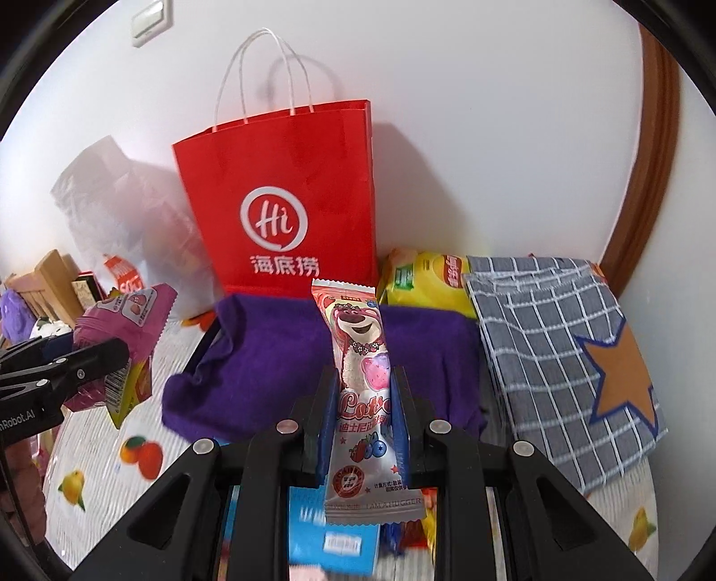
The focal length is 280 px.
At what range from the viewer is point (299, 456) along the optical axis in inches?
2.65

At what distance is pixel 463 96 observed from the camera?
263 mm

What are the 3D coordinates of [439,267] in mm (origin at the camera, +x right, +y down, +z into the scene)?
(109, -53, 387)

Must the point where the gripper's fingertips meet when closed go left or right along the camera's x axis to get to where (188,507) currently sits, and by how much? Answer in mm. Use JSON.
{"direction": "left", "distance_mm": 40}

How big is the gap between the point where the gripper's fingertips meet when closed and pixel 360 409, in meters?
0.03

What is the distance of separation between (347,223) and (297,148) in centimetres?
9.6

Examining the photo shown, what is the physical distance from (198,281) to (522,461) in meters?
0.44

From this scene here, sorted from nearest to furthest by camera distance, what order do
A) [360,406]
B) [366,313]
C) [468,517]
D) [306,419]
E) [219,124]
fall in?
[468,517], [306,419], [360,406], [366,313], [219,124]

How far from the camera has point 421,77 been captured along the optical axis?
9.92 inches

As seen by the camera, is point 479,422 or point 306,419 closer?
point 306,419

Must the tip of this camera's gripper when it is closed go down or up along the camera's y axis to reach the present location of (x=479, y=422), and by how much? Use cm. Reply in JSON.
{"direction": "down", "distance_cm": 7.5}

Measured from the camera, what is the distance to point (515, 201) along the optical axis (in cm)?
35.8

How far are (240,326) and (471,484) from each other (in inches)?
14.78

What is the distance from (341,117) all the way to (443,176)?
0.651ft

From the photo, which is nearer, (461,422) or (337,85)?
(461,422)

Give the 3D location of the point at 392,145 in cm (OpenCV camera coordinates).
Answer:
(3.8, -21.4, 32.4)

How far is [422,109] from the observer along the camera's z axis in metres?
0.28

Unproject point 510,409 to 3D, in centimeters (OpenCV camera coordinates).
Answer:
(14.0, 10.0, 22.3)

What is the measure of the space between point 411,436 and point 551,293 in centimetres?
37.6

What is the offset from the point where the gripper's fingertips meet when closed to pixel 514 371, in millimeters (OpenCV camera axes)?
(153, 33, 117)

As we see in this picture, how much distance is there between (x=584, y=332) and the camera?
0.972 ft

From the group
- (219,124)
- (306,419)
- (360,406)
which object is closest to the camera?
(306,419)

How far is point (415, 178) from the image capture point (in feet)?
1.17

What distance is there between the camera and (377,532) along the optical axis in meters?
0.15

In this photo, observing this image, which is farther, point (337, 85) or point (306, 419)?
point (337, 85)

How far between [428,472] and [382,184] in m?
0.37

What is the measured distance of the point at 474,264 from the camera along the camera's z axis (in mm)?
374
